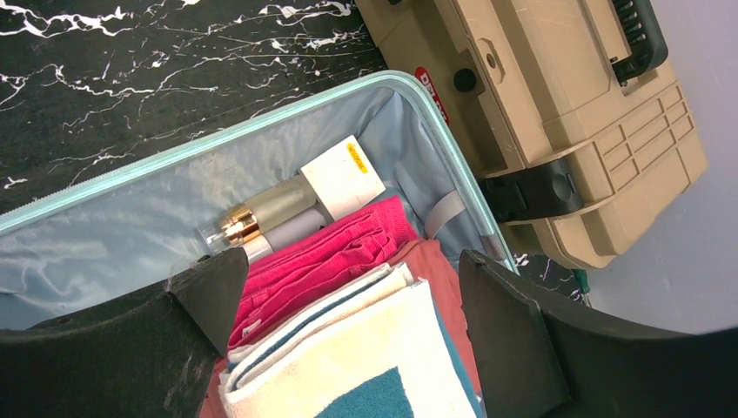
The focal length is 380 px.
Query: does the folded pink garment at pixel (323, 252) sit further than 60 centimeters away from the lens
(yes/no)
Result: no
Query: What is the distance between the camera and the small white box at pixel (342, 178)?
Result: Around 42.4 centimeters.
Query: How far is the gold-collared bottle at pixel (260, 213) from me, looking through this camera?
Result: Somewhere near 37.7 centimeters.
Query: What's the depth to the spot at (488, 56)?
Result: 34.1 centimeters.
